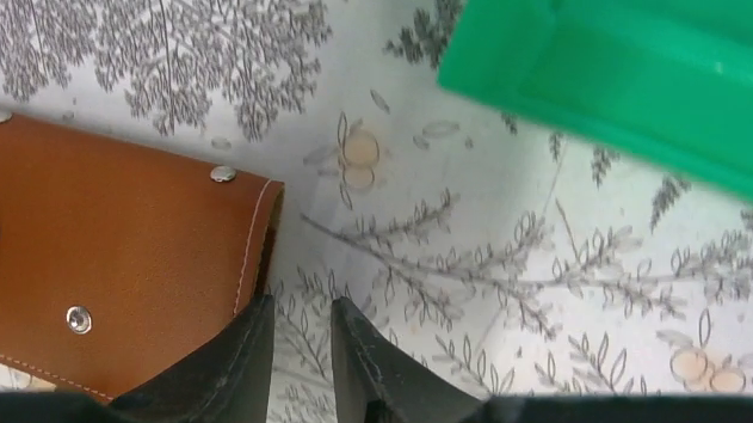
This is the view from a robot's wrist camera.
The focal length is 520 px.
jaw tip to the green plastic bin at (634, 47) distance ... 99 millimeters
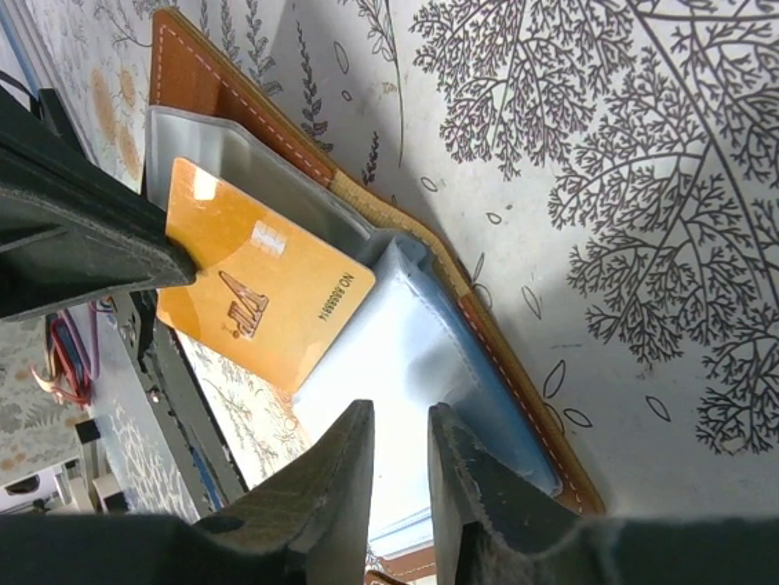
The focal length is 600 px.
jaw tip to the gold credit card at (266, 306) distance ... 50 millimeters
